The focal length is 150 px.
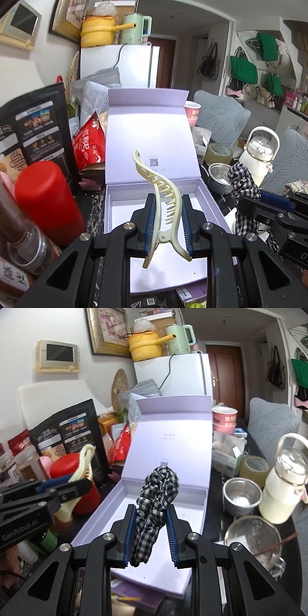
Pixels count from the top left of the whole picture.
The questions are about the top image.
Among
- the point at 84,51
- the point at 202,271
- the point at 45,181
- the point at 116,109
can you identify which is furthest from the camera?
the point at 84,51

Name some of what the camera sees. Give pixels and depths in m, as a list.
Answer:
- open lilac box [120,198]: 0.323 m
- red canister [46,198]: 0.159 m

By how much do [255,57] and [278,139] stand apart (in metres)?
2.165

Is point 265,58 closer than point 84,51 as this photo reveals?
No

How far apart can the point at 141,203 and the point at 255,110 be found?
233.0 centimetres

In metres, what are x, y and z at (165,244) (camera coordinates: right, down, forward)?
(0.018, 0.175, 0.242)

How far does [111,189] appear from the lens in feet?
0.997

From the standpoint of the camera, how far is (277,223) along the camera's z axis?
0.243 ft

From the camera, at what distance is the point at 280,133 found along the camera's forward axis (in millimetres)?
1179

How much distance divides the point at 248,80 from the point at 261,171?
1.728 meters

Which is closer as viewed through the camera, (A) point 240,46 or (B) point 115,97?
(B) point 115,97

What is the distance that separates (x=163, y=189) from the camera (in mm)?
120

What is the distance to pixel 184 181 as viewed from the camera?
32.9 cm

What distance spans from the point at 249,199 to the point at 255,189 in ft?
0.072

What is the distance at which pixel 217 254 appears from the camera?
0.051 m

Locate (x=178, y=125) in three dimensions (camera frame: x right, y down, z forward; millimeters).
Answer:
(66, -78, 384)

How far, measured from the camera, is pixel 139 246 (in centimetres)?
6.6

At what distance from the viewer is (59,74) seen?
56.7cm
